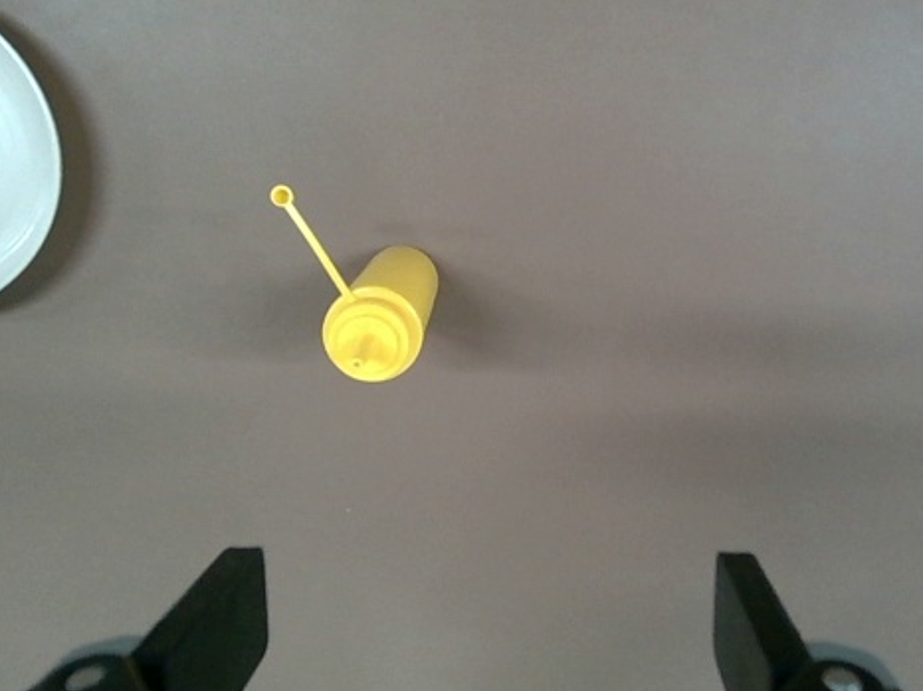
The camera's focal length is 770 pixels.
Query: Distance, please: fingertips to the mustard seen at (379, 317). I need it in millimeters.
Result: The mustard seen at (379, 317) is located 210 millimeters from the end effector's fingertips.
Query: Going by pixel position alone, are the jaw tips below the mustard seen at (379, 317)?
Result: Yes.
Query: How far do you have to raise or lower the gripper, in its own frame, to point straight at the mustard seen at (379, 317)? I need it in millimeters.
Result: The gripper's vertical error to the mustard seen at (379, 317), expressed in its own frame, is 24 millimeters up.
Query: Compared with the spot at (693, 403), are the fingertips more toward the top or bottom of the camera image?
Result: The fingertips are closer to the bottom edge than the spot at (693, 403).
